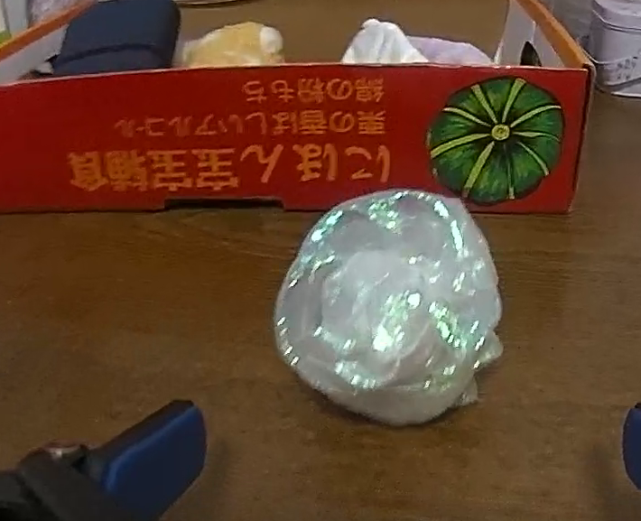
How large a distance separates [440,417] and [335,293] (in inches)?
2.19

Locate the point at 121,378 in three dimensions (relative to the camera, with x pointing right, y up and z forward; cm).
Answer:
(-6.9, -4.0, 22.0)

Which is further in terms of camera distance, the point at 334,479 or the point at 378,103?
the point at 378,103

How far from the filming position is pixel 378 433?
19.2 cm

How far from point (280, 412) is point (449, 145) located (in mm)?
141

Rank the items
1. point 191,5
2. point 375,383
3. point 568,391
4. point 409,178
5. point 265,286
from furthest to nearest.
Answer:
point 191,5, point 409,178, point 265,286, point 568,391, point 375,383

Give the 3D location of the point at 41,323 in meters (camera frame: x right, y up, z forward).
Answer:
(-0.111, -0.025, 0.250)

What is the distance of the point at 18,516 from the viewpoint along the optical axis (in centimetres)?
8.0

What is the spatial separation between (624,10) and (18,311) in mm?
428

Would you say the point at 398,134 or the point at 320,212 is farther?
the point at 320,212

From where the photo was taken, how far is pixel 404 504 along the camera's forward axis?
16.9 cm

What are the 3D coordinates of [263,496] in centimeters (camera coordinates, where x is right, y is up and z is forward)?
(-1.7, -6.4, 17.6)

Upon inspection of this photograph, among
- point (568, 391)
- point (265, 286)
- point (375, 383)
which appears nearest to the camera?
point (375, 383)

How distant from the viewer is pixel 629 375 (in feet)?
0.663

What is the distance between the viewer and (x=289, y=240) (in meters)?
0.289

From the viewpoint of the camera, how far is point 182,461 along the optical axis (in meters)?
0.122

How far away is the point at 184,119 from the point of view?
0.947ft

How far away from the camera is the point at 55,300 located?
0.860ft

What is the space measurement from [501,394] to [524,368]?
0.049 ft

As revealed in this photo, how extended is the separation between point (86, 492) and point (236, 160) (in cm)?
23.1

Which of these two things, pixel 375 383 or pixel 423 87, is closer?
pixel 375 383

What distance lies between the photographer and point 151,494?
0.353ft

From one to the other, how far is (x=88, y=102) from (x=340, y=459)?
0.649ft
